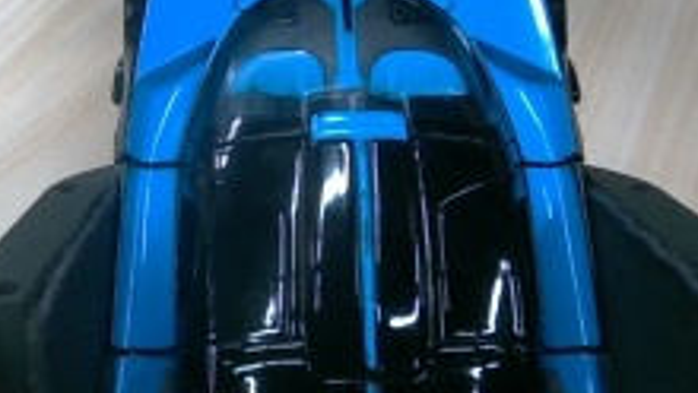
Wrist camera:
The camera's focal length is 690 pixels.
Distance of the point at 33,128 from the lens (cm)?
=> about 19.5 cm
Which is nearer to us in this shot, the point at 201,175 or the point at 20,334?
=> the point at 20,334
camera to the point at 572,280 distance pls
Report lengths in cm.
=> about 8.5 cm
What's nearer the camera in this picture, the point at 455,293 or the point at 632,150?
=> the point at 455,293
